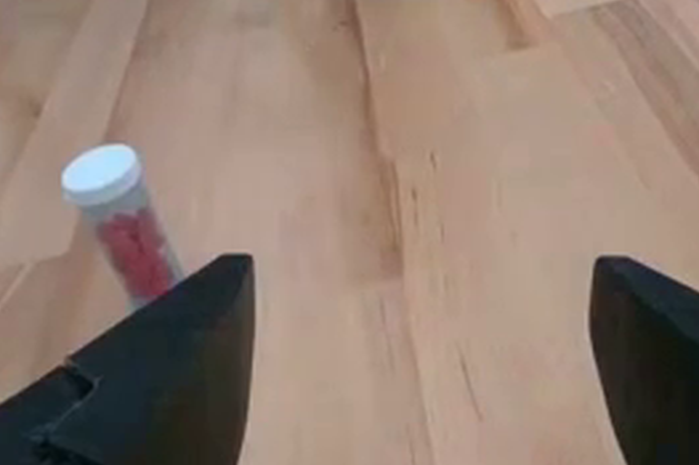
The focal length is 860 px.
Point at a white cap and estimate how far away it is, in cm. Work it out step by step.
Position in the image: (102, 176)
Edges: (62, 188), (138, 162)
Size in the image = √((138 − 62)² + (188 − 162)²) = 80 px
Actual size ≈ 2.6 cm
Depth = focal length × actual size / size in the image = 860 × 2.6 / 80 = 27.9 cm
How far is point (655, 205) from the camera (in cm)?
30.1
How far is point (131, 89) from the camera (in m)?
0.474
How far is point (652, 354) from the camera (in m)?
0.089
